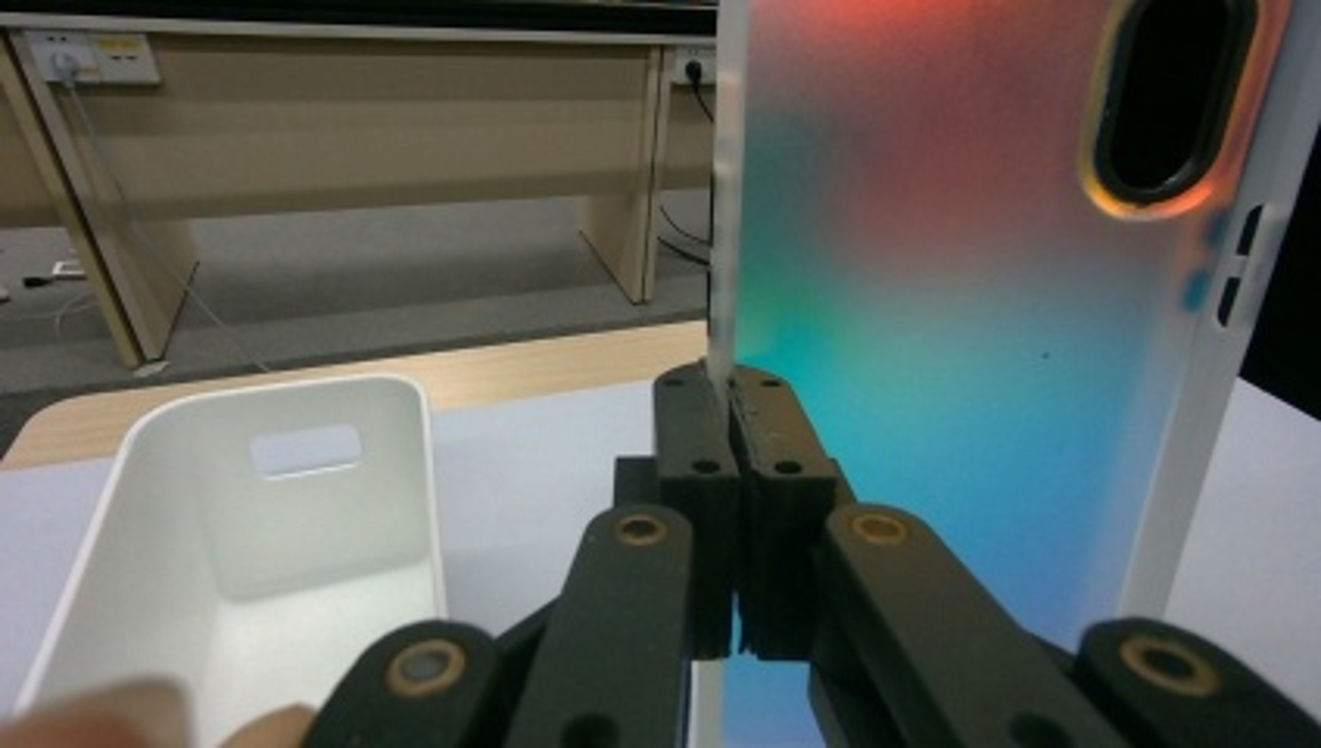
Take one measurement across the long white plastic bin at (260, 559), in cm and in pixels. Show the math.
Actual span: about 13.5 cm
Opposite edges: (72, 577), (438, 547)
Span in the image = sqrt((438 - 72)^2 + (577 - 547)^2) = 367 px
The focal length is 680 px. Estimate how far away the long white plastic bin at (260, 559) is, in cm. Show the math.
Distance from the camera = focal length * actual span / span in the image = 680 * 13.5 / 367 = 25.0 cm
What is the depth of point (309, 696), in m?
0.246
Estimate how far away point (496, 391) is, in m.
0.440
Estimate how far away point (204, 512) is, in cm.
25.7
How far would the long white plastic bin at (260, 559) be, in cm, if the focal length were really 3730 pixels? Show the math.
Distance from the camera = focal length * actual span / span in the image = 3730 * 13.5 / 367 = 137.2 cm
